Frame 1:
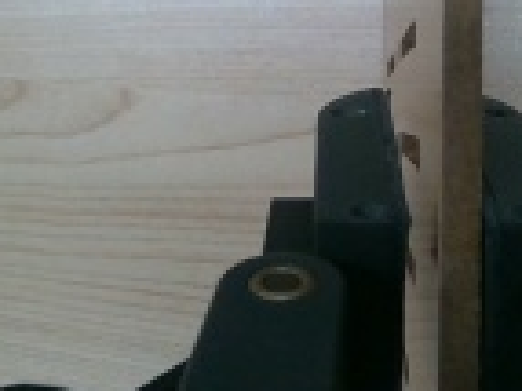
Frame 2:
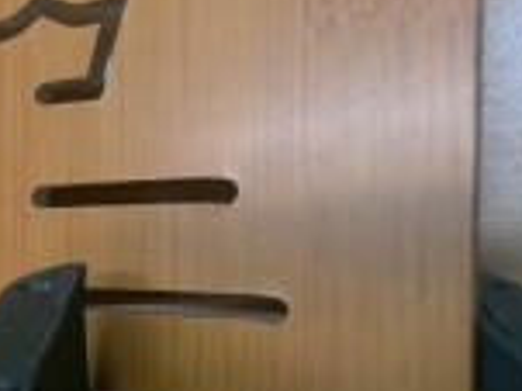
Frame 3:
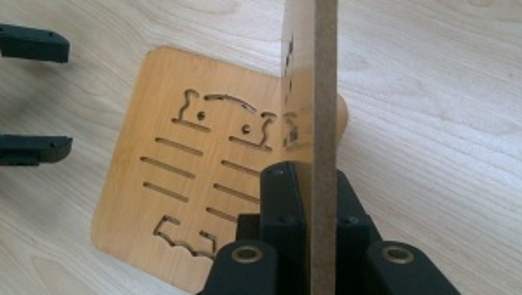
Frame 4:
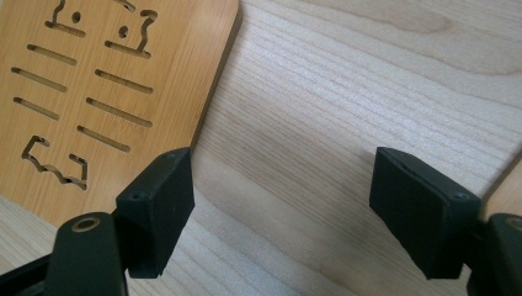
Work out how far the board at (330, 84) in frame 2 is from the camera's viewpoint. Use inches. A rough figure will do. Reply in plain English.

It's about 4 in away.

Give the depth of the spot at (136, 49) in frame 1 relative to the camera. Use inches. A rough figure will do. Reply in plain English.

9 in, roughly.

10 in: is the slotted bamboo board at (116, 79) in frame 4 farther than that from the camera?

No

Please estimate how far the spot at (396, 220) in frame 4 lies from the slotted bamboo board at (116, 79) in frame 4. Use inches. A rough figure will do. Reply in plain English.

Estimated: 5 in.

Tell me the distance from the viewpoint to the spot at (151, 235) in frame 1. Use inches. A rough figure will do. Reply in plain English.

It's 9 in away.

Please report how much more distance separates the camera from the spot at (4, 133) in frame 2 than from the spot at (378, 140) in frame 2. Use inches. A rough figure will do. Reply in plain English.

1 in.

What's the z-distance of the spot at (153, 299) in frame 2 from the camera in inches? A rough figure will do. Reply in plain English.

4 in, roughly.

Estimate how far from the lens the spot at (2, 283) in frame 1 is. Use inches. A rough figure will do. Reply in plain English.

10 in, roughly.

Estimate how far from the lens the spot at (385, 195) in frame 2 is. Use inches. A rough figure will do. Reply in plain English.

3 in or so.

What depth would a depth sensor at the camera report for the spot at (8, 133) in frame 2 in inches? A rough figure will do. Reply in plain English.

It's roughly 4 in from the lens.

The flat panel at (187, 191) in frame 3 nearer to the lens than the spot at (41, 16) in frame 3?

Yes

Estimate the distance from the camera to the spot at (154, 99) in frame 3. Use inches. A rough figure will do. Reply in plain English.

The depth is 10 in.

